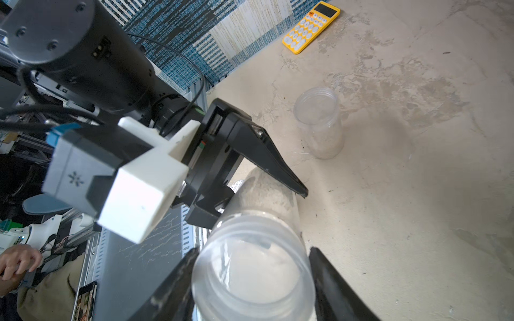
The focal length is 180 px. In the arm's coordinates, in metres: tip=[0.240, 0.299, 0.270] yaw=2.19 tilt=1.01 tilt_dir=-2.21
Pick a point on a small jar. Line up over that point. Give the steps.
Small jar: pixel (316, 111)
Going straight down, the gripper lands at: (255, 261)
Error right in the image ≈ 0.037 m
Error up in the image ≈ 0.180 m
Image right, in the arm's axes = (cos(yaw), sin(yaw)) = (cos(2.19), sin(2.19)) = (-0.580, 0.814)
Image up, in the arm's axes = (-sin(yaw), cos(yaw)) = (-0.814, -0.580)
Move = error right × image right + error up × image up = 0.037 × (-0.580, 0.814) + 0.180 × (-0.814, -0.580) = (-0.168, -0.074) m
Goal = tip + move = (0.240, 0.299) + (-0.168, -0.074) = (0.072, 0.225) m
Distance to move = √((-0.168)² + (-0.074)²) = 0.184 m
Lined up to begin with (within 0.02 m)? 0.184 ≥ 0.02, so no
